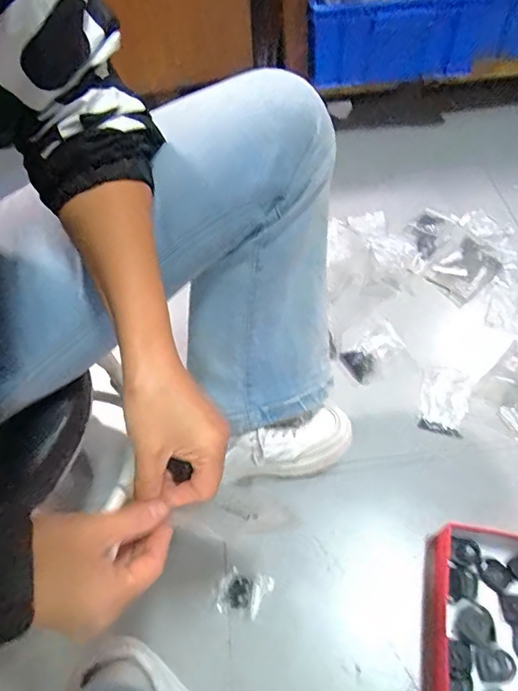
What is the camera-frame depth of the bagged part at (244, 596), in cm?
53.6
